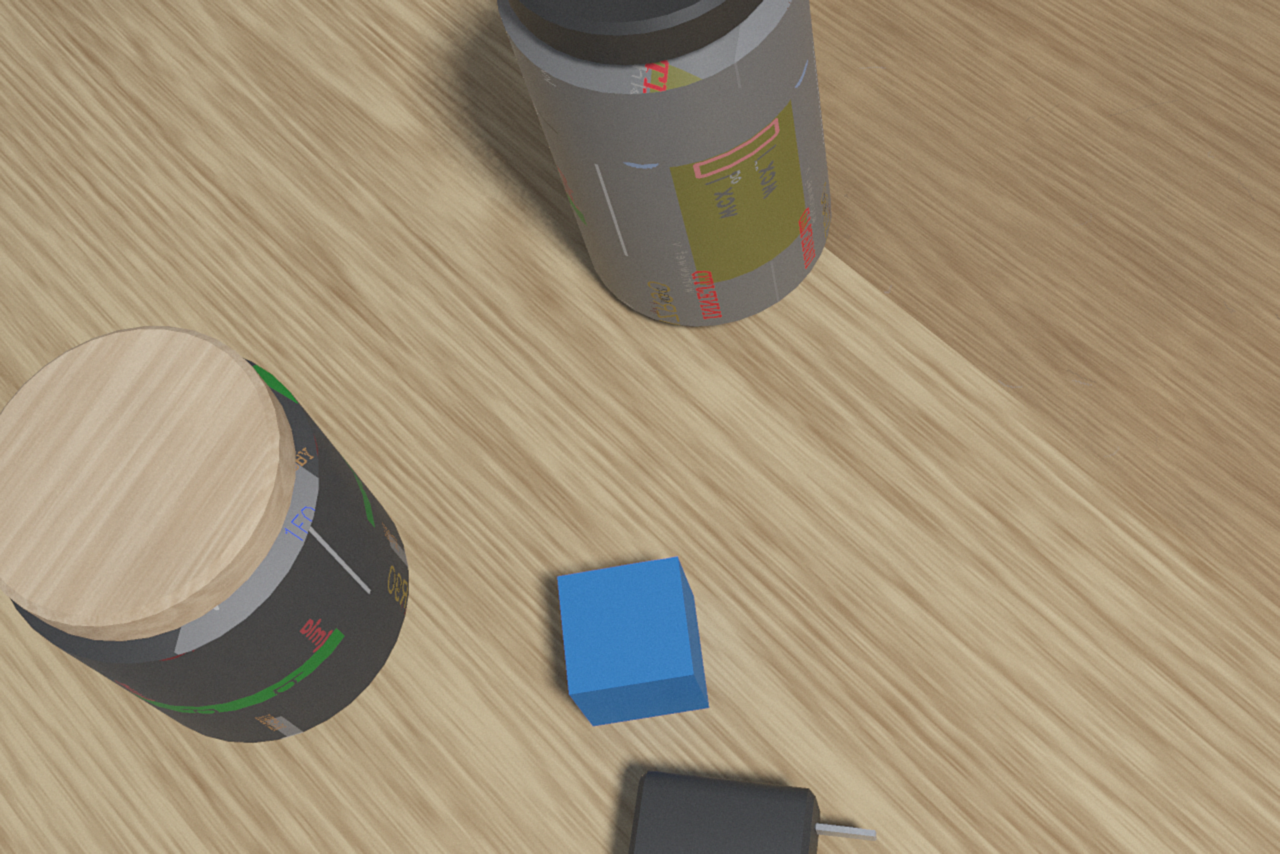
What distance is the jar at (195, 535) from the camera at? [cm] -> 38
Give me the range from the camera to the cube at (632, 642). [cm] -> 43
Which one is more in the foreground, pixel (609, 55) or pixel (627, 477)? -> pixel (609, 55)
I'd like the distance from the camera to pixel (362, 639). [cm] -> 45
Determine whether pixel (248, 703) is located at a distance greater than 80 centimetres from the camera. Yes or no? -> no
